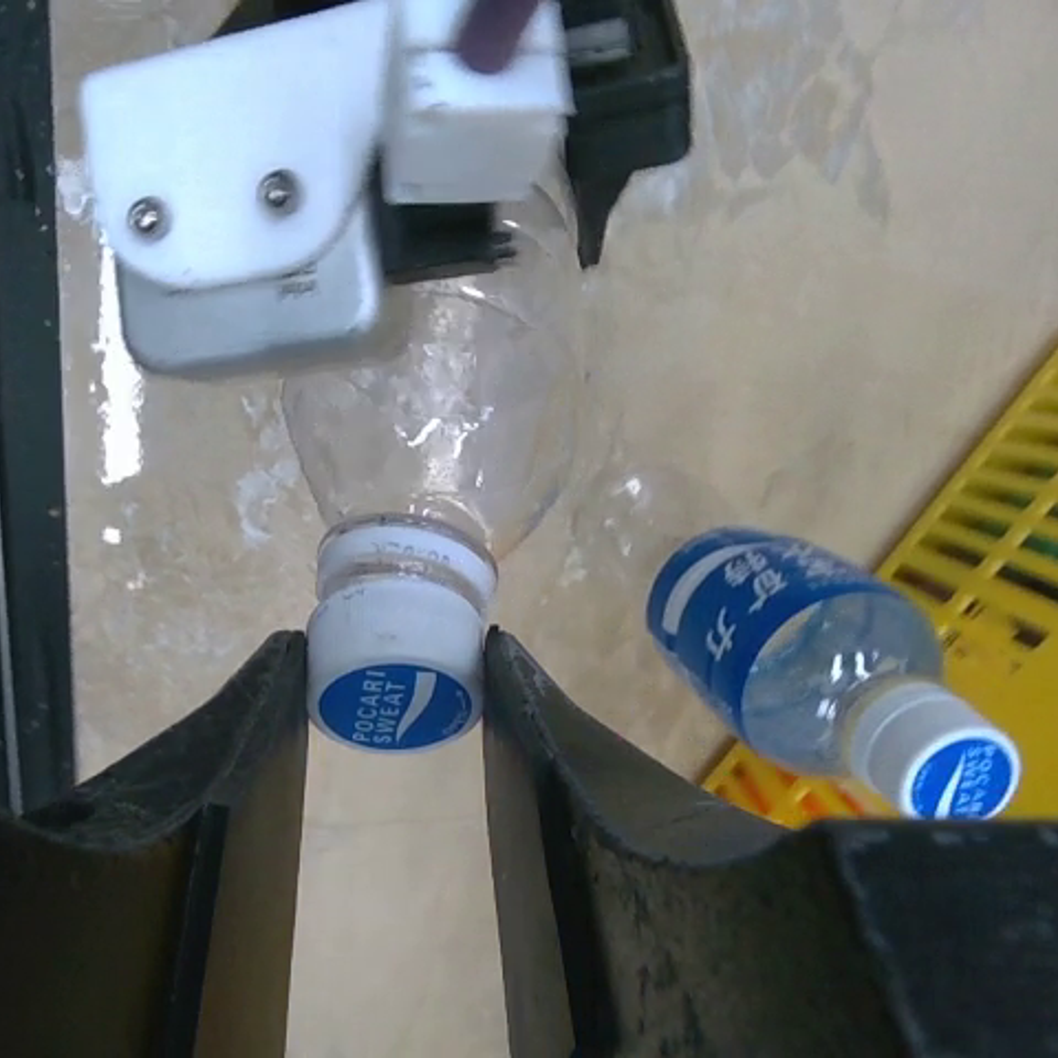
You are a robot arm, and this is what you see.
- Quick one: depth of the blue-labelled bottle at (x=801, y=649)?
1: 6.0 cm 2: 23.5 cm 3: 11.9 cm
- 2
- Quick one: is the blue-labelled bottle at (x=801, y=649) under 3 cm wide?
1: Yes 2: No
- 2
- How far does the camera sit from the yellow basket?
1: 153.3 cm 2: 72.5 cm 3: 34.3 cm 4: 324.2 cm
- 3
- Please tell me the depth of the labelled bottle at (x=435, y=450) as seen from the camera.
1: 24.9 cm 2: 15.8 cm 3: 10.1 cm
- 2
- how far the blue-labelled bottle at (x=801, y=649) from the labelled bottle at (x=435, y=450)
1: 13.6 cm 2: 29.7 cm 3: 20.1 cm 4: 43.9 cm
- 1
